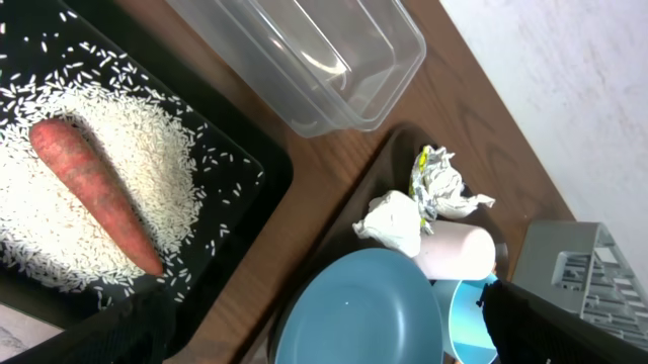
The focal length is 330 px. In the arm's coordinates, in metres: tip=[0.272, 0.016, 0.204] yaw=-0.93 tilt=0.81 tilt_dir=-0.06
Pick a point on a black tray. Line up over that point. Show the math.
Black tray: at (215, 272)
Going straight down, the gripper lands at: (179, 249)
Offset right in the picture ≈ 0.028 m
Offset up in the picture ≈ -0.020 m
Picture right, in the arm's axes = (cos(yaw), sin(yaw)) = (cos(-0.93), sin(-0.93)) = (0.598, -0.802)
Picture up, in the arm's axes = (-sin(yaw), cos(yaw)) = (0.802, 0.598)
Move = offset right · picture right + offset up · picture up = 0.028 · (0.598, -0.802) + (-0.020) · (0.802, 0.598) = (0.001, -0.034) m
Target = tip + move = (0.272, 0.016) + (0.001, -0.034) = (0.273, -0.018) m
Length of the move = √(0.001² + (-0.034)²) = 0.034 m
Lined up already (within 0.02 m)? 0.034 ≥ 0.02, so no
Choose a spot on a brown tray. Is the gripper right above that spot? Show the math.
Brown tray: at (386, 177)
Going straight down, the gripper lands at: (179, 249)
Offset right in the picture ≈ 0.228 m
Offset up in the picture ≈ 0.080 m
Picture right, in the arm's axes = (cos(yaw), sin(yaw)) = (cos(-0.93), sin(-0.93)) = (0.598, -0.802)
Picture up, in the arm's axes = (-sin(yaw), cos(yaw)) = (0.802, 0.598)
Move = offset right · picture right + offset up · picture up = 0.228 · (0.598, -0.802) + 0.080 · (0.802, 0.598) = (0.201, -0.135) m
Target = tip + move = (0.272, 0.016) + (0.201, -0.135) = (0.473, -0.119) m
Length of the move = √(0.201² + (-0.135)²) = 0.242 m
Lined up (within 0.02 m)? 0.242 ≥ 0.02, so no
